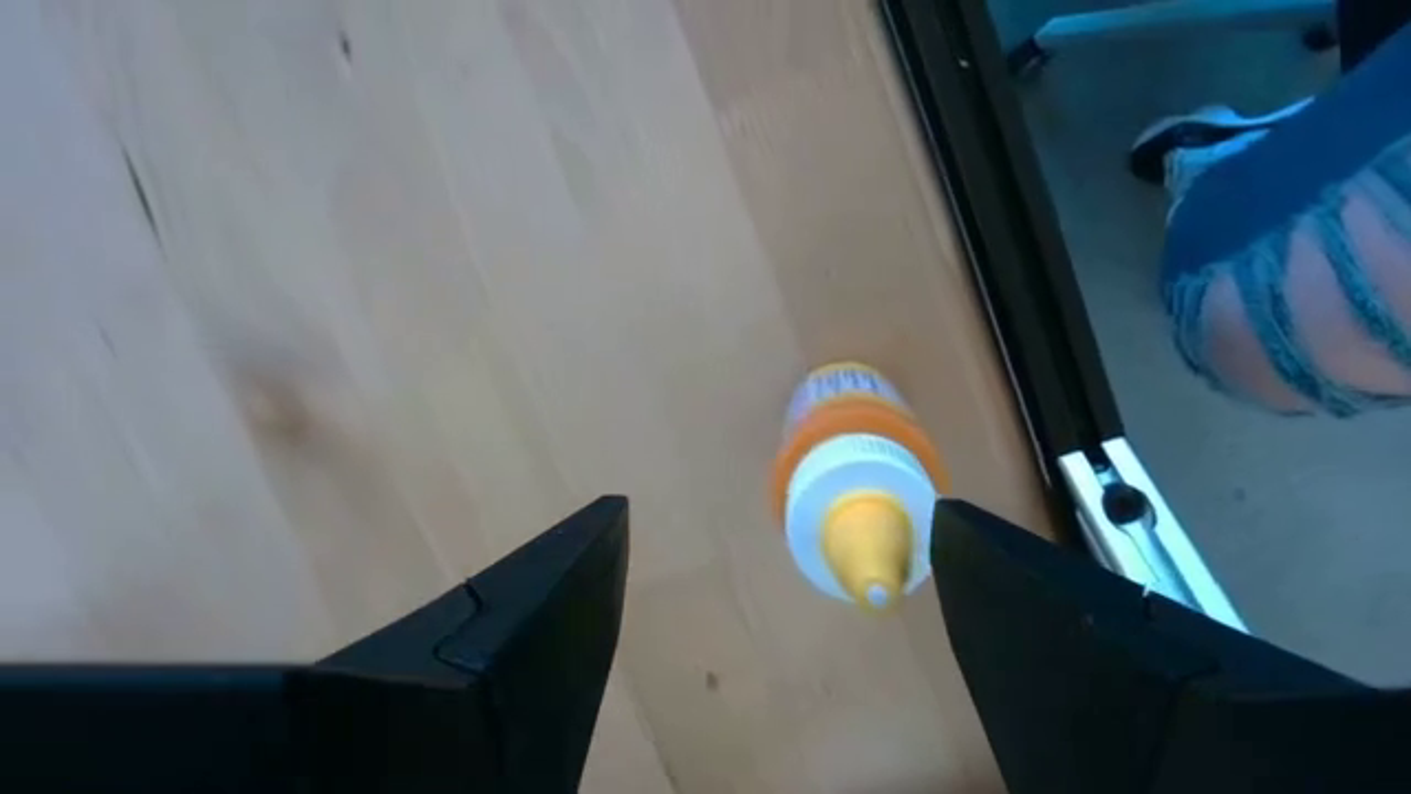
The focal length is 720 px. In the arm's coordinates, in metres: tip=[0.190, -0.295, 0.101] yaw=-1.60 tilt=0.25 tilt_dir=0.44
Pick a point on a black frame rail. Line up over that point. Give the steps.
Black frame rail: pixel (1004, 287)
Going straight down, the gripper lands at: (780, 500)
Error right in the picture ≈ 0.061 m
Error up in the picture ≈ 0.040 m
Picture right, in the arm's axes = (cos(yaw), sin(yaw)) = (cos(-1.60), sin(-1.60)) = (-0.029, -1.000)
Picture up, in the arm's axes = (-sin(yaw), cos(yaw)) = (1.000, -0.029)
Move = error right * picture right + error up * picture up = 0.061 * (-0.029, -1.000) + 0.040 * (1.000, -0.029) = (0.038, -0.062) m
Target = tip + move = (0.190, -0.295) + (0.038, -0.062) = (0.228, -0.357) m
Length of the move = sqrt(0.038^2 + (-0.062)^2) = 0.073 m
Lined up before the move (within 0.02 m)? 0.073 >= 0.02, so no
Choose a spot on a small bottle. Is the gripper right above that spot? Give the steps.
Small bottle: pixel (856, 506)
Going straight down, the gripper lands at: (780, 500)
Error right in the picture ≈ 0.013 m
Error up in the picture ≈ 0.001 m
Picture right, in the arm's axes = (cos(yaw), sin(yaw)) = (cos(-1.60), sin(-1.60)) = (-0.029, -1.000)
Picture up, in the arm's axes = (-sin(yaw), cos(yaw)) = (1.000, -0.029)
Move = error right * picture right + error up * picture up = 0.013 * (-0.029, -1.000) + 0.001 * (1.000, -0.029) = (0.001, -0.013) m
Target = tip + move = (0.190, -0.295) + (0.001, -0.013) = (0.191, -0.308) m
Length of the move = sqrt(0.001^2 + (-0.013)^2) = 0.013 m
Lined up (within 0.02 m)? 0.013 < 0.02, so yes
